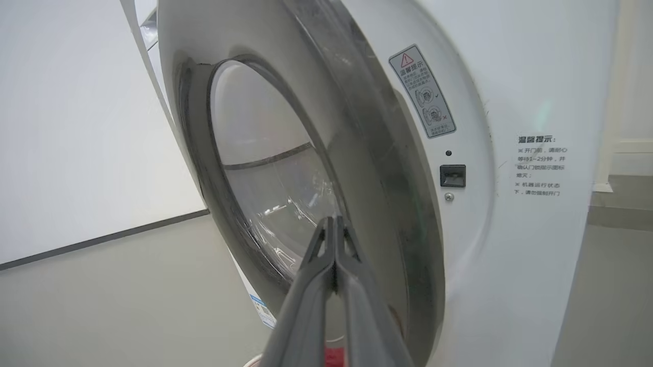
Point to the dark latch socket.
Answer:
(452, 176)

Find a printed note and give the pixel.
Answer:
[537,165]

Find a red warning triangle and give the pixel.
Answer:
[407,60]

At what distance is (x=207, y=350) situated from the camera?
2.252ft

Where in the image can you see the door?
(357, 152)

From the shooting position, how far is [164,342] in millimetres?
704
